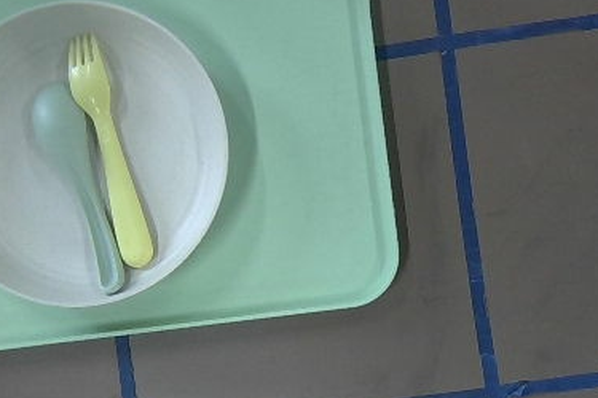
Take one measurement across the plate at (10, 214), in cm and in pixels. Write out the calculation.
Actual size ≈ 20.1 cm
Opposite edges: (77, 2), (77, 306)
Size in pixels = 306 - 2 = 304 px
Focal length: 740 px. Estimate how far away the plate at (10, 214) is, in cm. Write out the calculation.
Distance = focal length * actual size / size in pixels = 740 * 20.1 / 304 = 48.9 cm
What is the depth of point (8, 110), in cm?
50.8
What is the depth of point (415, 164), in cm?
50.0
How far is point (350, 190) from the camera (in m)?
0.499
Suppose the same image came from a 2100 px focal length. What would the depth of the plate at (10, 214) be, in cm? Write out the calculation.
Distance = focal length * actual size / size in pixels = 2100 * 20.1 / 304 = 138.8 cm
